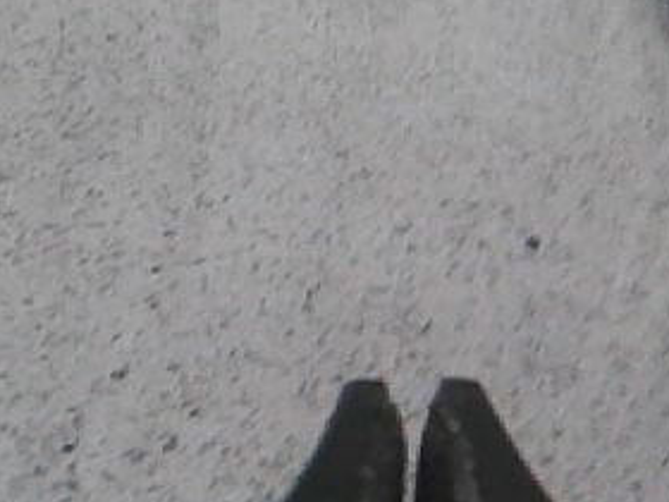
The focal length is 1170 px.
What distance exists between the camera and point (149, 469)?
0.207m

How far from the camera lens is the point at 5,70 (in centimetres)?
31.6

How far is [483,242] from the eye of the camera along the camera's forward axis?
0.273m

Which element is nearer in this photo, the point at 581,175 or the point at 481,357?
the point at 481,357

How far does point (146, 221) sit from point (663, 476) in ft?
0.401

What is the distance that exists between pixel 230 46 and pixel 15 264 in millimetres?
119

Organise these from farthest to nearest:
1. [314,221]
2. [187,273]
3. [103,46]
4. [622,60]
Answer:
[622,60], [103,46], [314,221], [187,273]

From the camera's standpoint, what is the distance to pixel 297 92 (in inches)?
12.81

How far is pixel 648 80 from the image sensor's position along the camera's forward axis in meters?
0.358

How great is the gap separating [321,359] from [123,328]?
0.128 feet

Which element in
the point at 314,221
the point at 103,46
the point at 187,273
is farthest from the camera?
the point at 103,46

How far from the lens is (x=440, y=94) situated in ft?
1.097

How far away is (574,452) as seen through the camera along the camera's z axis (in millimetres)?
220

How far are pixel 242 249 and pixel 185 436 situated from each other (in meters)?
0.058

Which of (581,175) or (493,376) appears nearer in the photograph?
(493,376)

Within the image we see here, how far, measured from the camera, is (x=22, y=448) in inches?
8.19

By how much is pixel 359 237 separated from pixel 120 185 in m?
0.057

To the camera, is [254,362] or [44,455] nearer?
[44,455]

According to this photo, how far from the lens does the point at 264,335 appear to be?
0.238 meters

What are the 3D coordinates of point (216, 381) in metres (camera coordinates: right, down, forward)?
(-0.022, 0.024, 0.226)

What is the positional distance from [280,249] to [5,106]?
3.46 inches

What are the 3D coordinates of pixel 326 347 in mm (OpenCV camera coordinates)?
(-2, 19, 237)

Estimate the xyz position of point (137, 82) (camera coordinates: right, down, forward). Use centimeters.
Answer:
(-5.3, -4.6, 32.0)
